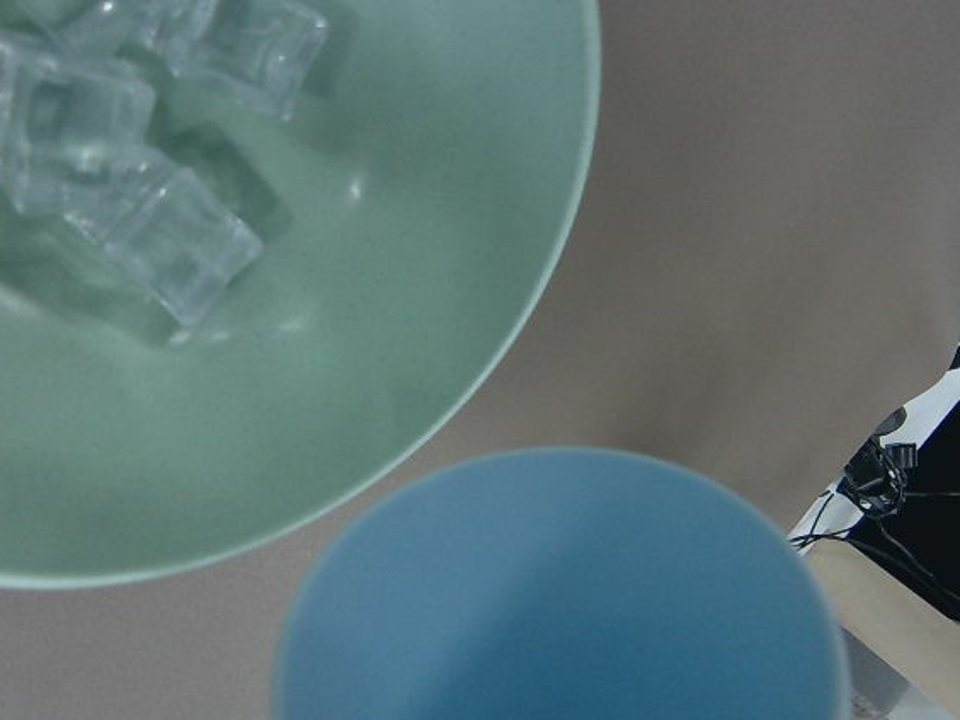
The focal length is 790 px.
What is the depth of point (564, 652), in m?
0.145
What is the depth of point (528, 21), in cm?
14.2
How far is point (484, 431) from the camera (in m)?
0.279
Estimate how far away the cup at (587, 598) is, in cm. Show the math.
Real span ≈ 9.4 cm
Edge pixels: (300, 598), (822, 598)
Apparent span = 822 − 300 = 522 px
Depth = focal length × real span / apparent span = 790 × 9.4 / 522 = 14.2 cm
